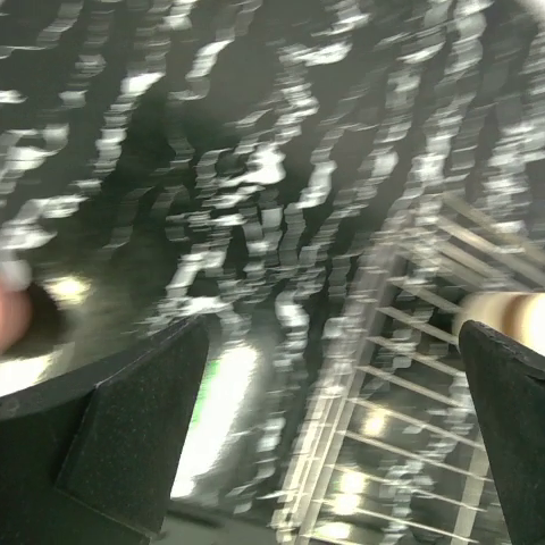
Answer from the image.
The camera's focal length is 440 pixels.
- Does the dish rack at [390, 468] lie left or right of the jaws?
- right
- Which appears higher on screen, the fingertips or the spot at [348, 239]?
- the spot at [348, 239]
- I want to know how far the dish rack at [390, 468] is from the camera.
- 0.438 meters
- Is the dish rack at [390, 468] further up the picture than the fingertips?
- no
